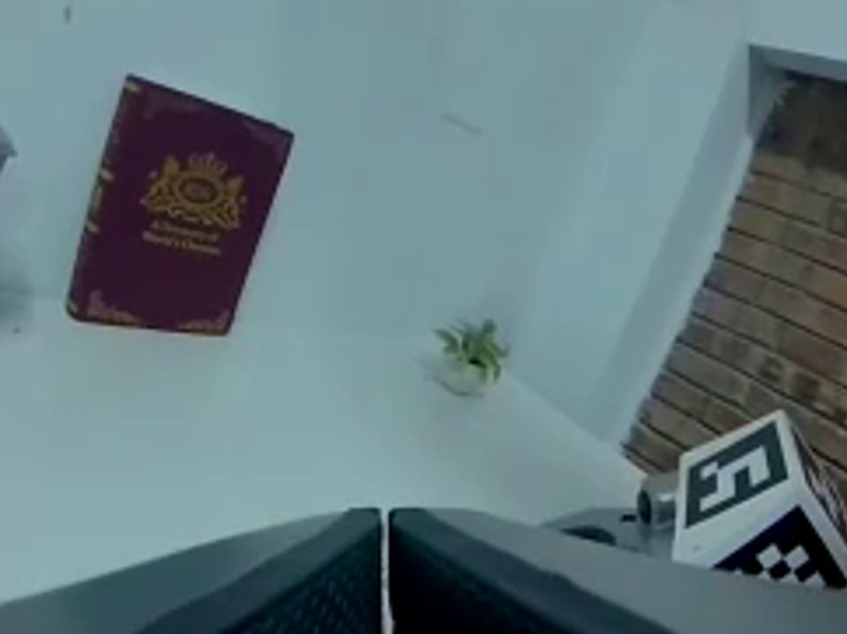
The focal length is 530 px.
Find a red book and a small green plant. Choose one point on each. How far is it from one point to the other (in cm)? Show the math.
Red book: at (187, 169), depth ≈ 45.1 cm
Small green plant: at (467, 345), depth ≈ 60.4 cm
Gap across the image ≈ 32.8 cm
Depth gap = 60.4 - 45.1 = 15.3 cm
Straight-line distance = √(gap across the image² + depth gap²) = √(32.8² + 15.3²) = 36.2 cm
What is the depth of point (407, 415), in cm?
52.8
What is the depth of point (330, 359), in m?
0.586
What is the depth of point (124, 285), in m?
0.454
